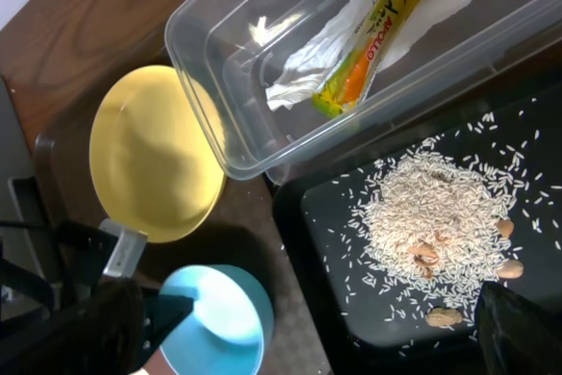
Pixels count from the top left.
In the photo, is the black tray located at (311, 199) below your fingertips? no
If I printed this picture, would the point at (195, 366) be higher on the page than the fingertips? no
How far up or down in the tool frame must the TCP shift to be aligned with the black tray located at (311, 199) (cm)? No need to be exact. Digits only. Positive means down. 7
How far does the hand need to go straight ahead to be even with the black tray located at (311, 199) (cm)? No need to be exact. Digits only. 21
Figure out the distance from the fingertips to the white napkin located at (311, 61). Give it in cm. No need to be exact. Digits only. 23
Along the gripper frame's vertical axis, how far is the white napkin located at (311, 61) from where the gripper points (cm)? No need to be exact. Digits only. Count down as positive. -5
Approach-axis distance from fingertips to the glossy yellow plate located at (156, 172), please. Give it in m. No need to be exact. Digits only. 0.27
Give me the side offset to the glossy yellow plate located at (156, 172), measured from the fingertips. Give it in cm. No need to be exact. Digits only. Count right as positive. -17
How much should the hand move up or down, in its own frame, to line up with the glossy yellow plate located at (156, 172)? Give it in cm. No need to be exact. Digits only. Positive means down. 7
